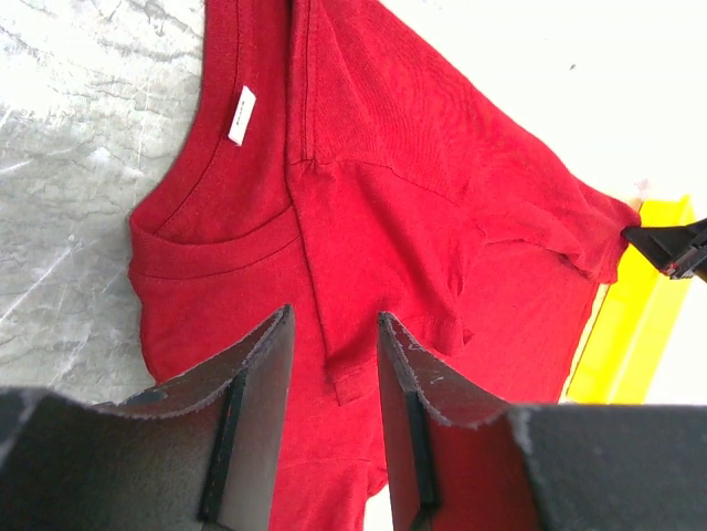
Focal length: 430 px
Hey, is the t-shirt at column 379, row 188 at most 8.9 cm away from the gripper's fingertips if you measure in a straight line?
Answer: No.
Which side should the gripper move toward to decrease its distance from the small white tag?
Answer: Left.
which way does the t-shirt at column 379, row 188 move in the image to get to the small white tag, up or down?
Answer: Up.
